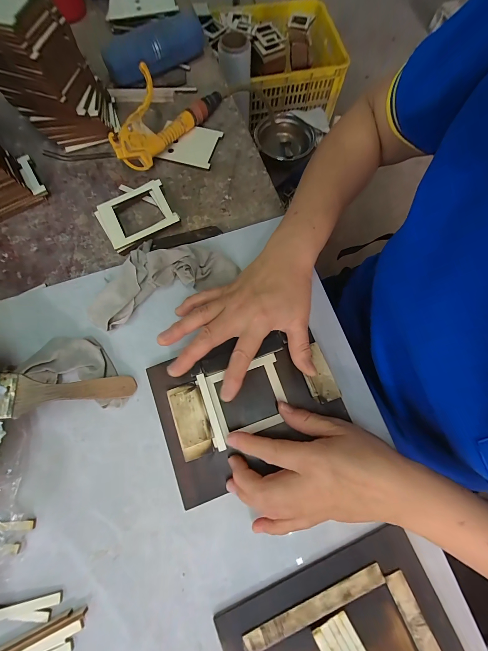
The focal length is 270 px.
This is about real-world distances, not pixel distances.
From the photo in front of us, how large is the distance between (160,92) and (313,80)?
3.088 ft

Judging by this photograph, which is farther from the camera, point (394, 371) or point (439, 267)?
point (394, 371)

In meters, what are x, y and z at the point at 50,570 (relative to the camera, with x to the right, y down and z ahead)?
(-0.185, 0.235, 0.254)

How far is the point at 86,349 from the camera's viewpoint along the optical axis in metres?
0.295

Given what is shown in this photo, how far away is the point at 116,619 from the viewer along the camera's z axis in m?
0.246

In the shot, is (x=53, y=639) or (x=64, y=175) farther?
(x=64, y=175)

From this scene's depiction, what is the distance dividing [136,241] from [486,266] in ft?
1.151

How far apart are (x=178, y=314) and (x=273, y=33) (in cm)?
127.0

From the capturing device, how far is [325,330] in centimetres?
31.6

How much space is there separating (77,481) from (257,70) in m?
1.292

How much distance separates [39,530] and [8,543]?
25 millimetres

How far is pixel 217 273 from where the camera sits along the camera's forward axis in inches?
12.98

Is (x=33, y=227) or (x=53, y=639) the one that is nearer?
(x=53, y=639)

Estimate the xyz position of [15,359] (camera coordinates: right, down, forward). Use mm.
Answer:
(-257, 39, 299)

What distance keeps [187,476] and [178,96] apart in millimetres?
546

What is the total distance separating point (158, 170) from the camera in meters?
0.384

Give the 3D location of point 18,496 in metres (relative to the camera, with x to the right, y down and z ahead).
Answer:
(-0.227, 0.172, 0.267)

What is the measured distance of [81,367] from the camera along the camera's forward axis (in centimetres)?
29.0

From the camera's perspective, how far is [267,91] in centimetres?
102.4

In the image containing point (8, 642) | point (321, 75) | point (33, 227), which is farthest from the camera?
point (321, 75)

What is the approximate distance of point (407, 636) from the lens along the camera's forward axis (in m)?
0.239

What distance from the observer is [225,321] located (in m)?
0.262

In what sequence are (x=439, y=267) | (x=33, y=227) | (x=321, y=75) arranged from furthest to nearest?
(x=321, y=75) > (x=33, y=227) > (x=439, y=267)
